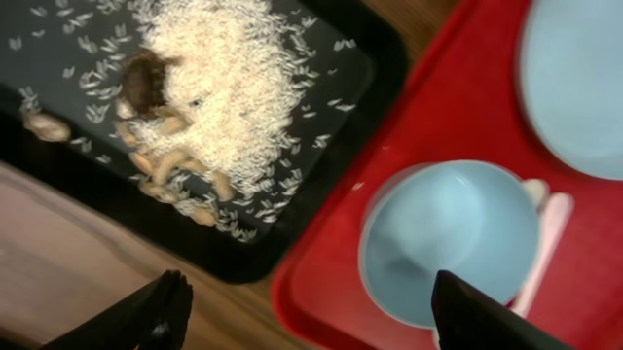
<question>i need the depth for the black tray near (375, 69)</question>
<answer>21 centimetres, roughly.</answer>
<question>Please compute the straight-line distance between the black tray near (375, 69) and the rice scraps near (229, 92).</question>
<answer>10 centimetres</answer>
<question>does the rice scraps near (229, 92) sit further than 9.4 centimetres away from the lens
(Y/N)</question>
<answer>Y</answer>
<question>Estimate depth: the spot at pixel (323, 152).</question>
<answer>Depth: 23 centimetres.</answer>
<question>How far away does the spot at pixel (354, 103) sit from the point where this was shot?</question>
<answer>That's 22 centimetres.</answer>
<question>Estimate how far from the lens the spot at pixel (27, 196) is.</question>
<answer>It's 22 centimetres away.</answer>
